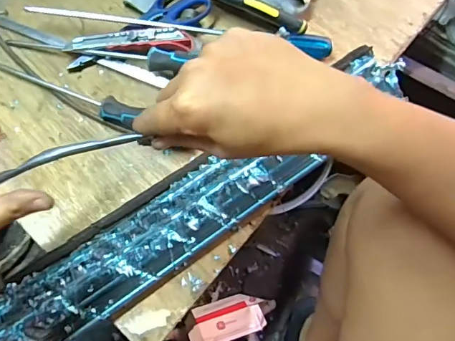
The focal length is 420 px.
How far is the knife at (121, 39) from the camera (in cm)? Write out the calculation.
Opposite edges: (67, 43), (194, 43)
True size across the line of sight ≈ 16.1 cm
Size in the image = 194 - 67 = 127 px
Distance from the camera = focal length · true size / size in the image = 420 · 16.1 / 127 = 53.2 cm
